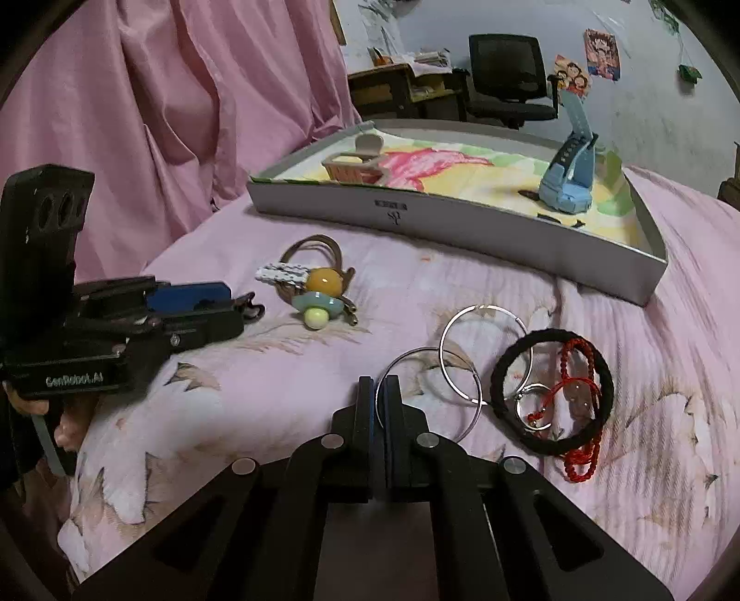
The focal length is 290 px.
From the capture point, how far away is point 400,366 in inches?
4.54

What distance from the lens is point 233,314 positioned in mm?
129

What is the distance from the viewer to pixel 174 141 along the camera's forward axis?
0.39 m

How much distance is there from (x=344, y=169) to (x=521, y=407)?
0.759ft

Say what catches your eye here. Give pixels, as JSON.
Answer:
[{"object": "silver hoop", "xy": [428, 393]}]

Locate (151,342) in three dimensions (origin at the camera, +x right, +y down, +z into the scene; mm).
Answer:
(-101, 14, 100)

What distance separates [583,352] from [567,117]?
2.09 m

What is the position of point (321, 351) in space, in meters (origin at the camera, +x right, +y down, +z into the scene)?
(-0.022, 0.017, 0.120)

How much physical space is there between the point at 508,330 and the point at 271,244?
0.17 meters

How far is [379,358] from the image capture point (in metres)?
0.12

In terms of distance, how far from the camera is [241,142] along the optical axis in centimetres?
60.1

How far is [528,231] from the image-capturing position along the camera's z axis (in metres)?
0.14

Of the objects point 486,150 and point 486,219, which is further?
point 486,150

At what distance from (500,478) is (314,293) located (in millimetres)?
107

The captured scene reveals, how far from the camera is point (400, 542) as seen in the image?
2.64 inches

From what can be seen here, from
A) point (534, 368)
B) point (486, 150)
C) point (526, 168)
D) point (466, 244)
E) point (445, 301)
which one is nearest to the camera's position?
point (534, 368)

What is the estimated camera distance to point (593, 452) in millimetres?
72

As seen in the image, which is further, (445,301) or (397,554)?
(445,301)
